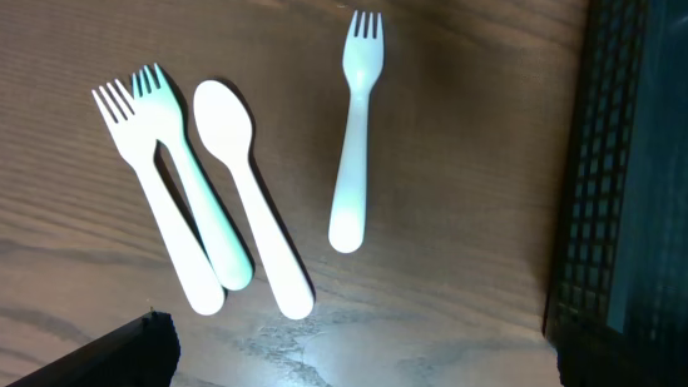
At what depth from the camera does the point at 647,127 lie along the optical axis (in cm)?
18.6

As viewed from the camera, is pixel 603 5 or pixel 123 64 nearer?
pixel 603 5

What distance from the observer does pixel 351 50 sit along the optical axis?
0.26 metres

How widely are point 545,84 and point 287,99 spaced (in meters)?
0.17

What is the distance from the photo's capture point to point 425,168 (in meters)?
0.27

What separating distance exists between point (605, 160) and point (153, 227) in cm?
27.3

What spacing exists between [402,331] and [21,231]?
25.6 centimetres

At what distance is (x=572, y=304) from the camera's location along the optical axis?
0.22m

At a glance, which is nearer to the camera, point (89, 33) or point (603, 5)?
point (603, 5)

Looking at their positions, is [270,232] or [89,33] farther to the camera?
[89,33]

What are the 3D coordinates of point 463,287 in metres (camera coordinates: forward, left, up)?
(0.258, -0.076, -0.060)

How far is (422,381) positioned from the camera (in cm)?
25.4

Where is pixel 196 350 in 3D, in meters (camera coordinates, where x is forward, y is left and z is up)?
(0.261, 0.094, -0.099)

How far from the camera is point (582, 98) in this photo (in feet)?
0.83

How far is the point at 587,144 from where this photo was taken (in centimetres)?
23.6

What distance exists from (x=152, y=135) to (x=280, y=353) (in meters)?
0.16

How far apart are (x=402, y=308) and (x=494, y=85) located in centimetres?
15.9

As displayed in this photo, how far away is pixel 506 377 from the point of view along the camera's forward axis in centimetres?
25.2

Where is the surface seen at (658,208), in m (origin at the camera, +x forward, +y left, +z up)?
(0.254, -0.204, -0.010)

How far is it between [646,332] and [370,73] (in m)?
0.24

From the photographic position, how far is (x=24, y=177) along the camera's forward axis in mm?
275
